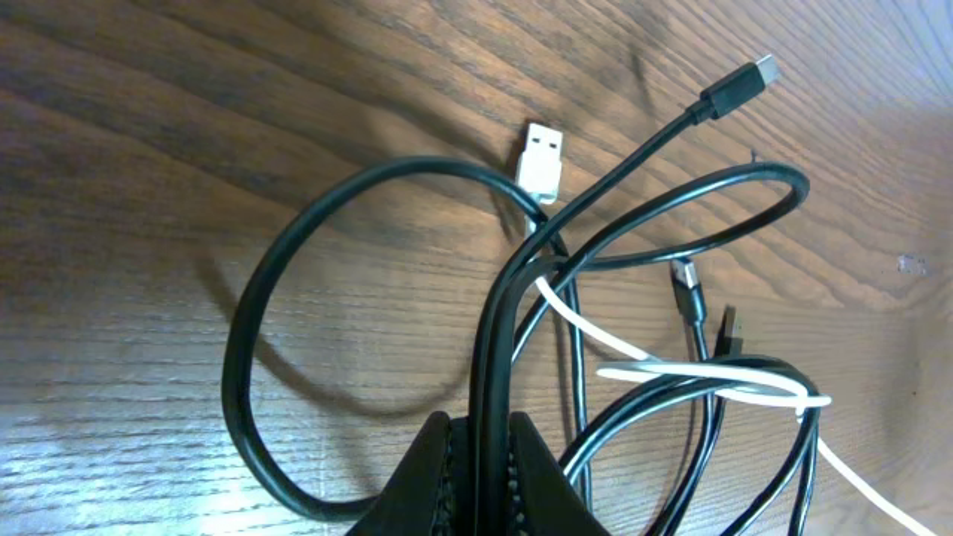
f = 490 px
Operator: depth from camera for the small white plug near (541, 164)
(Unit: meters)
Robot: It's roughly 0.168 m from the lens.
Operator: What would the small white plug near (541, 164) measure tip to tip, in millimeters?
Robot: Estimated 25 mm.
